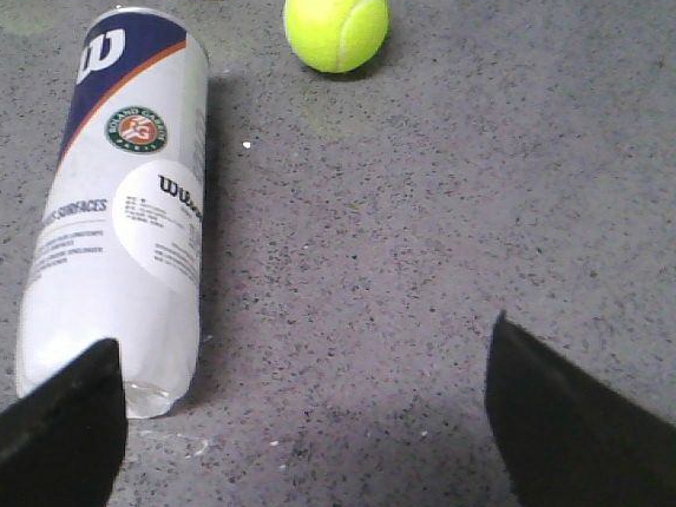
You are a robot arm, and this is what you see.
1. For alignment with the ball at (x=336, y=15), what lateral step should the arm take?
2.0 centimeters to the right
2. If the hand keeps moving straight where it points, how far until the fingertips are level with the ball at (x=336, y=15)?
approx. 26.9 centimeters
